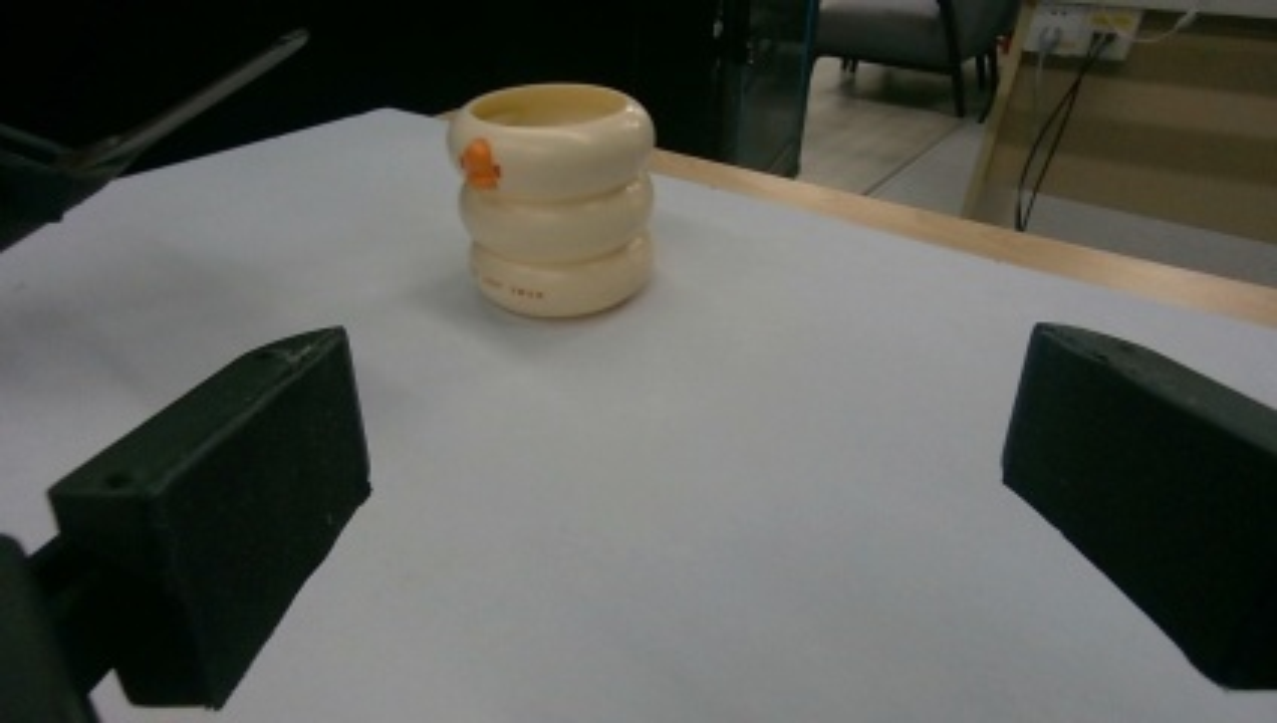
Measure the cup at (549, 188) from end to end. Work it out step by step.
Real size ~ 12.9 cm
Edges: (549, 85), (549, 317)
Apparent size = 317 - 85 = 232 px
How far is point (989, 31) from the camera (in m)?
3.072
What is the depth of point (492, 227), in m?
0.320
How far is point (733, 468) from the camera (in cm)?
25.9
